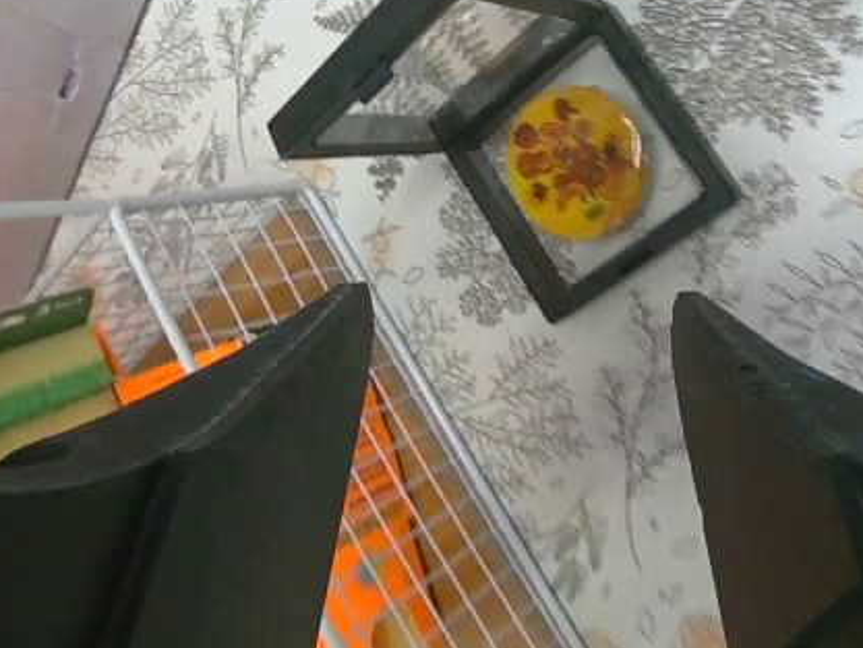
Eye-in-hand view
Query: In the real world, how wide is the round yellow floral brooch? (in inches) Format: JSON
Result: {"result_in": 1.6}
Query: I want to know how far the round yellow floral brooch is from the camera. (in inches) Format: JSON
Result: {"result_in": 9.0}
